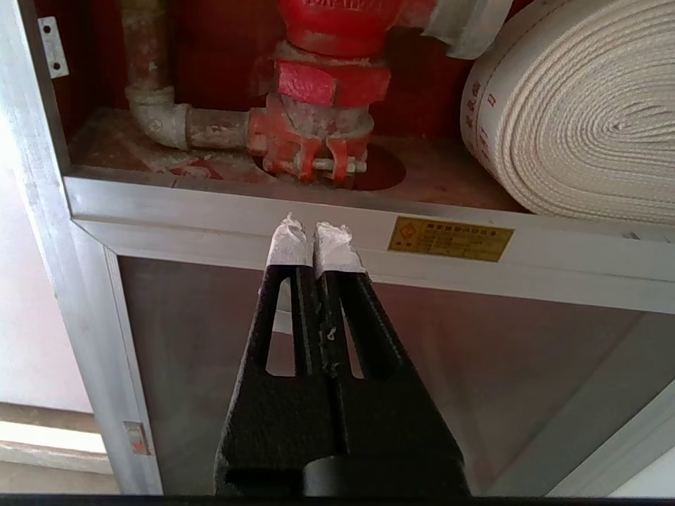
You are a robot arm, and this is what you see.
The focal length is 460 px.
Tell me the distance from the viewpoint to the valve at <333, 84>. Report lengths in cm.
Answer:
About 33.7cm.
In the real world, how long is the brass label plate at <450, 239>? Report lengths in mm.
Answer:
About 93mm.
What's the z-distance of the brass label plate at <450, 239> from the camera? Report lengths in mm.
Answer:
About 365mm.
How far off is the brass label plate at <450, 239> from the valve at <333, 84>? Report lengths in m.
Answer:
About 0.153m.
